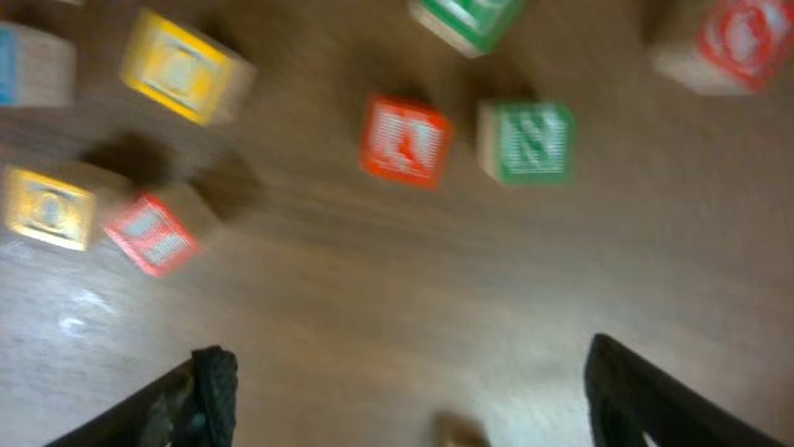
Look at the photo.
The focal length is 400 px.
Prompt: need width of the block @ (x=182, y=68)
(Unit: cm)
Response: 3.1 cm.

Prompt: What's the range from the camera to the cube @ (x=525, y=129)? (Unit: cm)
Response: 16.5 cm.

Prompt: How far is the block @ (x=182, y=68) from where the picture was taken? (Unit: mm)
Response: 157 mm.

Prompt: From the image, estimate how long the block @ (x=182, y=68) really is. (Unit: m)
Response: 0.055 m.

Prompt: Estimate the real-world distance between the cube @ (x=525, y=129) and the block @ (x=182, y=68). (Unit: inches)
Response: 5.5 in.

